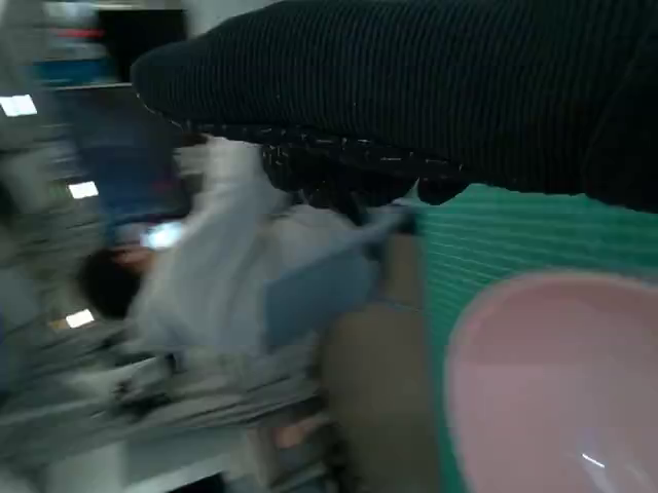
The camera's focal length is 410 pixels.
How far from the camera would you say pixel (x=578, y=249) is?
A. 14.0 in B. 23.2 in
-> A. 14.0 in
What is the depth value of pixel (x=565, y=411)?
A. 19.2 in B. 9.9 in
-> B. 9.9 in
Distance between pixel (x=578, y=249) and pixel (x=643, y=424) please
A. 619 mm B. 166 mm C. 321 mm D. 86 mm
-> B. 166 mm
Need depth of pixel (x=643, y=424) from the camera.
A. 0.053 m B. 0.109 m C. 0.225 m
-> C. 0.225 m
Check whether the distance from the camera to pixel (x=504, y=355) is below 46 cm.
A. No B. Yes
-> B. Yes
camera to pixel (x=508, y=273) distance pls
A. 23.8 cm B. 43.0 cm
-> B. 43.0 cm
